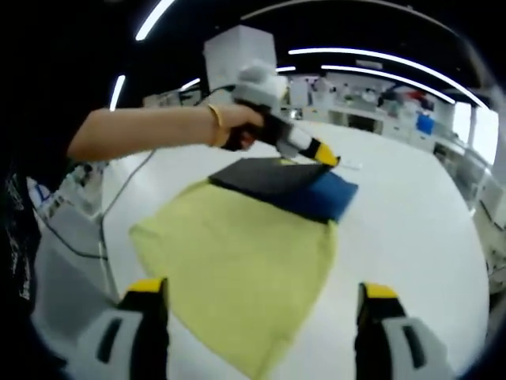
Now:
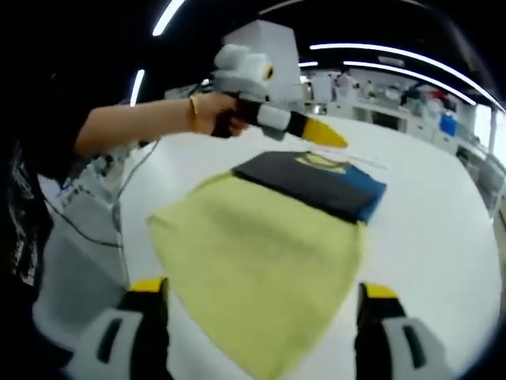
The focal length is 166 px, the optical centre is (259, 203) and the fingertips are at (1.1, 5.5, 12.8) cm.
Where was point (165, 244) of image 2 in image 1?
[149, 253]
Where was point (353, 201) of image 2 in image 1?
[324, 203]
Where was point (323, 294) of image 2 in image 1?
[298, 293]
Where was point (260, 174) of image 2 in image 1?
[235, 181]
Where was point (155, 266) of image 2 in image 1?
[140, 274]
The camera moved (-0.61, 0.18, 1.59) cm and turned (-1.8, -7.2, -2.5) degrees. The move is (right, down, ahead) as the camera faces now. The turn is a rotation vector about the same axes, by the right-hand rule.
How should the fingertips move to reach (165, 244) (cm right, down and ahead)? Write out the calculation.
Match in image 1: (149, 253)
Lens distortion: too large to triangulate
Depth ≈ 24.7 cm
Right of the camera ≈ -16.1 cm
Down from the camera ≈ 7.0 cm
From the fingertips = (right, down, depth) - fingertips = (-16.1, 7.0, 24.7) - (1.1, 5.5, 12.8) = (-17.2, 1.5, 11.9) cm
Between the fingers? no
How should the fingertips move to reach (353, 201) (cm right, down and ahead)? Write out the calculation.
Match in image 1: (324, 203)
Lens distortion: too large to triangulate
Depth ≈ 24.8 cm
Right of the camera ≈ 15.8 cm
Down from the camera ≈ -0.3 cm
From the fingertips = (right, down, depth) - fingertips = (15.8, -0.3, 24.8) - (1.1, 5.5, 12.8) = (14.7, -5.8, 12.0) cm
Between the fingers? no
